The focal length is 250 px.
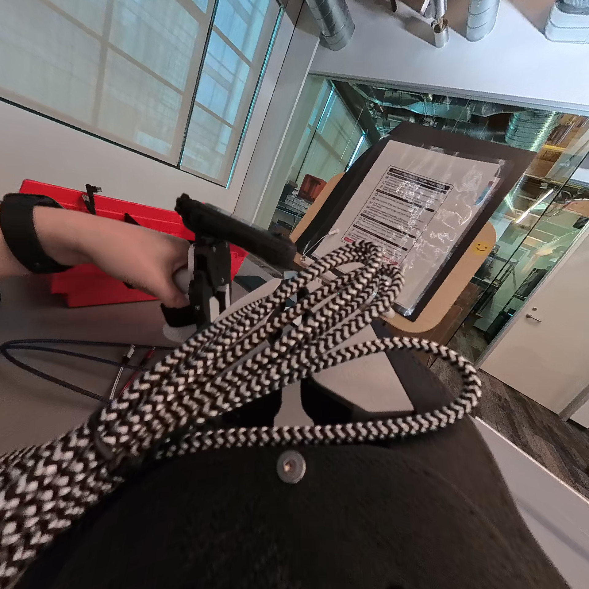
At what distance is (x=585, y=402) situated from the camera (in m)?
2.816

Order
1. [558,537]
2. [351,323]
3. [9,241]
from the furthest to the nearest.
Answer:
[558,537], [9,241], [351,323]

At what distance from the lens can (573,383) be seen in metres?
2.909

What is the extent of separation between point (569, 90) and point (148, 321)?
3153 mm

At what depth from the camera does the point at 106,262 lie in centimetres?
22.8

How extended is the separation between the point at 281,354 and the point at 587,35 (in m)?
3.247

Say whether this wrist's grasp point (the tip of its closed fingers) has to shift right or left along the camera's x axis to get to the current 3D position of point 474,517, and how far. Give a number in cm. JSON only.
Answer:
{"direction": "right", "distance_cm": 3.3}

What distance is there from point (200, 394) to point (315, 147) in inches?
199.87

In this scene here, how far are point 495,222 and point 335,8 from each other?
385.8 cm

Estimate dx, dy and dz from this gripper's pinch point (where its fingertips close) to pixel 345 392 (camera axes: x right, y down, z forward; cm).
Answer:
(1.6, 3.4, -7.6)

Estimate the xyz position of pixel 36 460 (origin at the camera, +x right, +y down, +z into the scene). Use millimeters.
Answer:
(-50, 32, 48)

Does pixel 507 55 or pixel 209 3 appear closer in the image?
pixel 507 55

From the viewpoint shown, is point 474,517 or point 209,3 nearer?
point 474,517

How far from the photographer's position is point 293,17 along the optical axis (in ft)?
9.425

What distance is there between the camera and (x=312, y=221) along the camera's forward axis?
1.786 feet

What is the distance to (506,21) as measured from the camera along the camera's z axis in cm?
203.0

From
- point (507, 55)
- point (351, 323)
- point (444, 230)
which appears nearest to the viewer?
point (351, 323)

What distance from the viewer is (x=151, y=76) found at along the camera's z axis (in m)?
2.280

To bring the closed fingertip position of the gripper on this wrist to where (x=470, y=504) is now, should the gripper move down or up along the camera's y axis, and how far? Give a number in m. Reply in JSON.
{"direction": "down", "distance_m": 0.046}

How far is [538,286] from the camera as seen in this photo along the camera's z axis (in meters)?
3.006

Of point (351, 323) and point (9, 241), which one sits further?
point (9, 241)

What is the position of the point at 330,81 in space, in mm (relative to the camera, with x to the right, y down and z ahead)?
(549, -3271, 3794)

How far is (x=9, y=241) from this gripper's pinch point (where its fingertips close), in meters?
0.241

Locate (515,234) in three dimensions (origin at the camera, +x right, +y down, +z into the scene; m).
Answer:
(3.402, -0.929, 3.809)

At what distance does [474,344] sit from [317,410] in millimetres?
5595

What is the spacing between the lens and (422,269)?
1.415 ft
